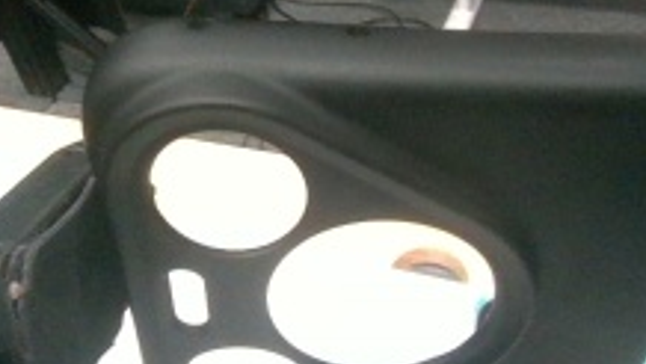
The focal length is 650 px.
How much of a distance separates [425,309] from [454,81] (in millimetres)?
316

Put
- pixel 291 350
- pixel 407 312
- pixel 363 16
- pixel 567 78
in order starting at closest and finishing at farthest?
1. pixel 567 78
2. pixel 291 350
3. pixel 407 312
4. pixel 363 16

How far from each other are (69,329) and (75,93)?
1687 mm

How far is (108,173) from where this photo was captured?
76 millimetres

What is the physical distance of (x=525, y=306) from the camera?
8.3cm

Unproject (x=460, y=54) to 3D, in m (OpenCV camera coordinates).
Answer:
(0.015, -0.014, 0.070)

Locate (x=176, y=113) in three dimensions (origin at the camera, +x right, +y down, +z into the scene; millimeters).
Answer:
(-16, -8, 71)

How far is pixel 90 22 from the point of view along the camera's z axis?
1576mm

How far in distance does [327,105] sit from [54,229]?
0.034 meters

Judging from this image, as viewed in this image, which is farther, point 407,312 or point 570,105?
point 407,312

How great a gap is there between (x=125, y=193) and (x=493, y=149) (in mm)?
43

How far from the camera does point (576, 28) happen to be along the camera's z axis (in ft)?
5.400

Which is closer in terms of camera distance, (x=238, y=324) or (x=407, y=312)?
(x=238, y=324)

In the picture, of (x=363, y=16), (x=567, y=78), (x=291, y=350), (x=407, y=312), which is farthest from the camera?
(x=363, y=16)

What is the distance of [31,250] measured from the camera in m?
0.070

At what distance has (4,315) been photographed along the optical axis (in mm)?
68

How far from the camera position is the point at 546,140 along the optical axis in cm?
7.2

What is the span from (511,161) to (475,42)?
14mm

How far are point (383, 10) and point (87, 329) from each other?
177.8cm

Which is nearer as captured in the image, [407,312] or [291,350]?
[291,350]

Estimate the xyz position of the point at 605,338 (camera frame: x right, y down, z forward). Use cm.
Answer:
(3.8, 2.1, 8.9)

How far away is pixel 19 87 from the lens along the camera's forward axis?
1.655 m

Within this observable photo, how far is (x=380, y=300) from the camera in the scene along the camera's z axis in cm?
37.9
